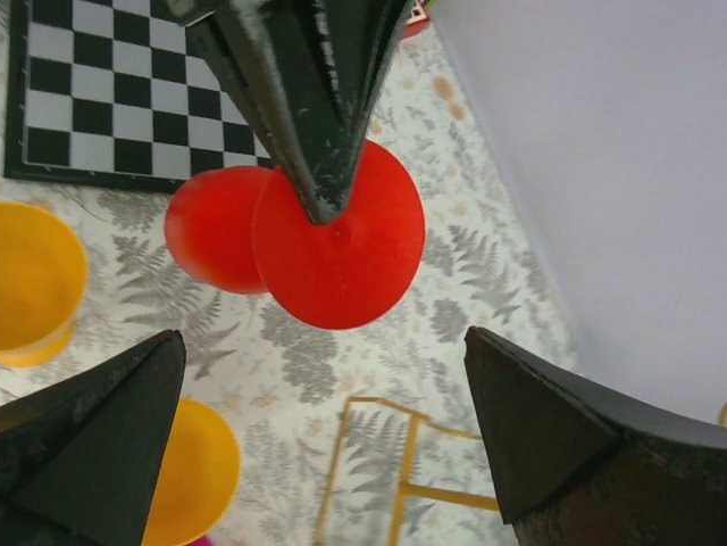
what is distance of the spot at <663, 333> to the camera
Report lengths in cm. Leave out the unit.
67.0
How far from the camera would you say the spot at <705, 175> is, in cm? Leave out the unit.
58.2
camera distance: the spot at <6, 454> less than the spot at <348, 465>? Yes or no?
yes
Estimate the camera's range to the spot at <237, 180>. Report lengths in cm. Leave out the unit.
24.7
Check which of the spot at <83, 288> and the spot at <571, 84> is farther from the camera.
spot at <571, 84>
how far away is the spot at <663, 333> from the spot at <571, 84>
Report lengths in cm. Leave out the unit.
34.7
